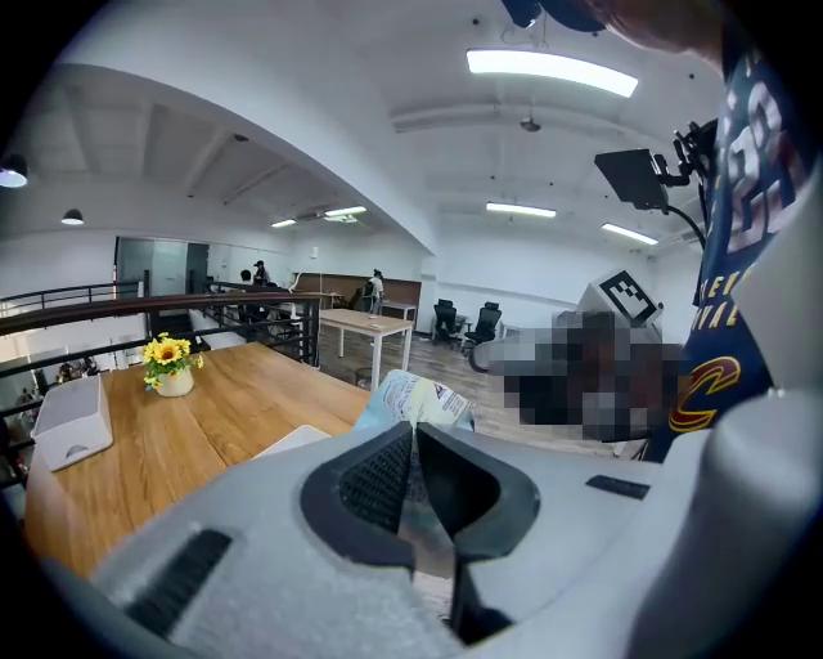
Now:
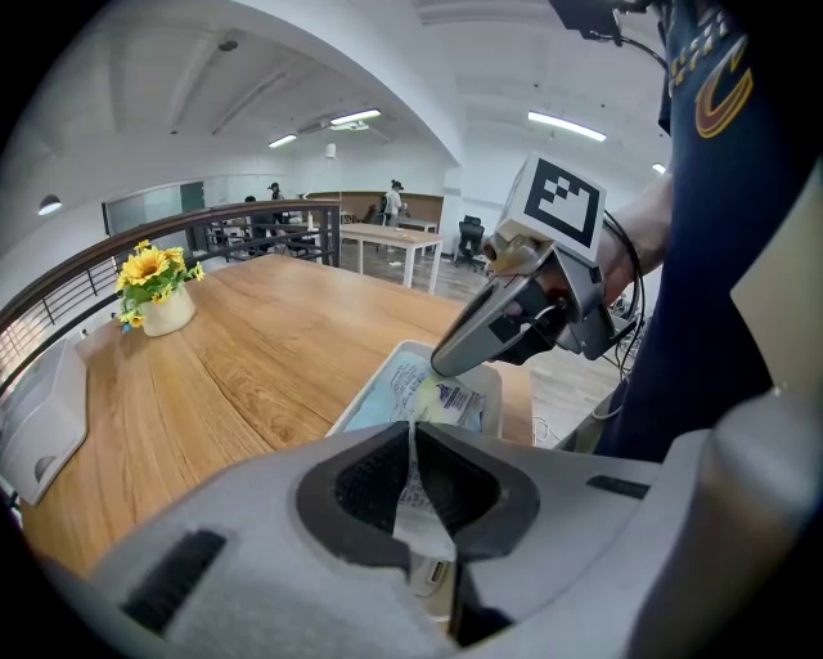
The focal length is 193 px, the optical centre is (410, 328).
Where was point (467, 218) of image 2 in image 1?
[440, 301]
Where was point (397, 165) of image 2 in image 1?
[381, 254]
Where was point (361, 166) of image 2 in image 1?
[351, 253]
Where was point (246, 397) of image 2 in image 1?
[221, 444]
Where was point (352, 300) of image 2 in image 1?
[300, 392]
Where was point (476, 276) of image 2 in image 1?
[452, 353]
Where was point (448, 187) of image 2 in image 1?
[424, 273]
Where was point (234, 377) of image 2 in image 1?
[216, 433]
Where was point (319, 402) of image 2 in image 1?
[259, 453]
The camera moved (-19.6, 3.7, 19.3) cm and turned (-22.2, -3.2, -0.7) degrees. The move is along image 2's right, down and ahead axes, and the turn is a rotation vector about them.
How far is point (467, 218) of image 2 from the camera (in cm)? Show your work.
Match in image 1: (440, 301)
Lens distortion: too large to triangulate
Depth ≈ 331.4 cm
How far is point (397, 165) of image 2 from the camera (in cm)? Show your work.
Match in image 1: (381, 254)
Lens distortion: too large to triangulate
Depth ≈ 389.2 cm
